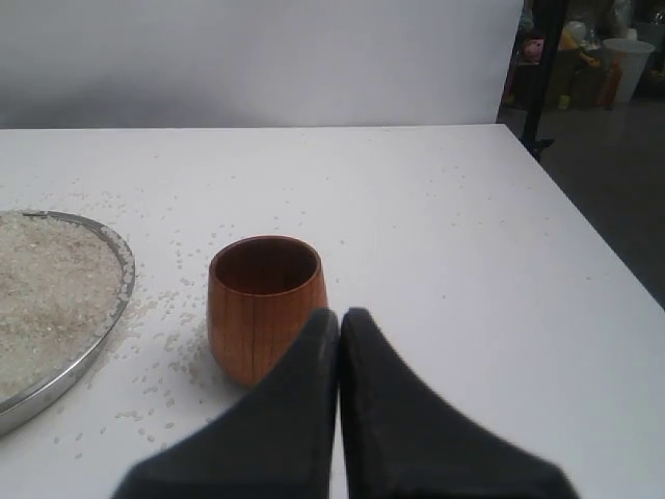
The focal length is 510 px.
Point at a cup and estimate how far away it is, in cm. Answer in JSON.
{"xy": [264, 306], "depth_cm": 28.5}
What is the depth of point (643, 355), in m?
0.358
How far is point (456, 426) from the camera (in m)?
0.070
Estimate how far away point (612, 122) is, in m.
2.987
